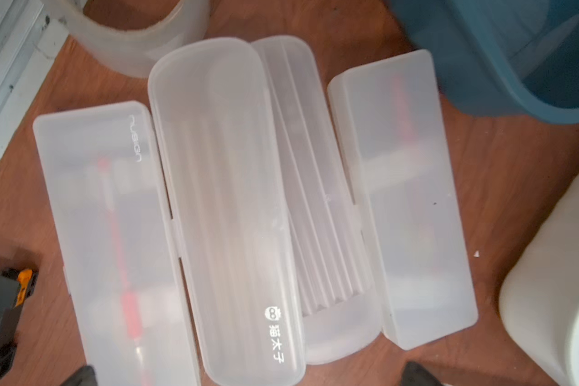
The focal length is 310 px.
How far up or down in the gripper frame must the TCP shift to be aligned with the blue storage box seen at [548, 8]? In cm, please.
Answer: It's 10.4 centimeters up in the gripper's frame.
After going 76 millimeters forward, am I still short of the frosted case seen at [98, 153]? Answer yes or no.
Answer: yes
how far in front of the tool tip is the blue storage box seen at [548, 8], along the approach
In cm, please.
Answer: Still 21.7 centimeters.
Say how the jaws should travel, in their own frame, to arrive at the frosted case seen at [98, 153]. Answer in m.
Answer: Go 0.099 meters to the left, 0.023 meters up and 0.129 meters forward.
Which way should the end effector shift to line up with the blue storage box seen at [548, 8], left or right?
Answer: The blue storage box seen at [548, 8]? right.
